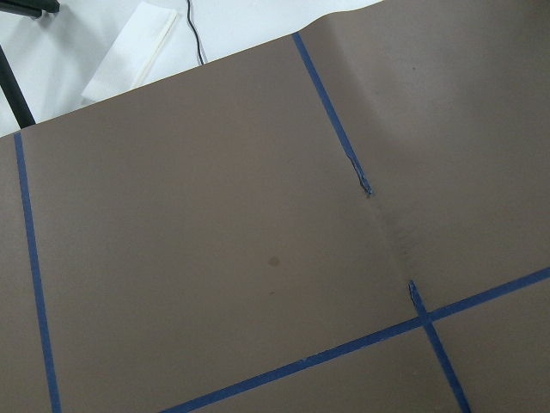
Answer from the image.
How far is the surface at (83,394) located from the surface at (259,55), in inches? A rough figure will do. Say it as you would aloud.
Eighteen inches
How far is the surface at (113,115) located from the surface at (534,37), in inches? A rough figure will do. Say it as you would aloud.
Twenty-two inches
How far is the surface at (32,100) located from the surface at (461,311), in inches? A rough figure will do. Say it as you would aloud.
Twenty-eight inches
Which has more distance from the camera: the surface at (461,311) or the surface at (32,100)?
The surface at (32,100)
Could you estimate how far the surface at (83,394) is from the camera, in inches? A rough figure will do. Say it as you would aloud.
Seventeen inches
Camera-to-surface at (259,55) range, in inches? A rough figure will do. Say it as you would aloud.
Twenty-one inches
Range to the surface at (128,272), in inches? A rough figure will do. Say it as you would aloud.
Eighteen inches
